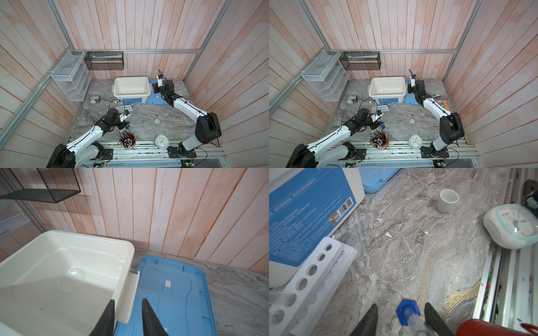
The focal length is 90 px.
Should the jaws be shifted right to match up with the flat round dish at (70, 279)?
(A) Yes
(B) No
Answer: B
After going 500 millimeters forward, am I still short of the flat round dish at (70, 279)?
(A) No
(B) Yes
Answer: A
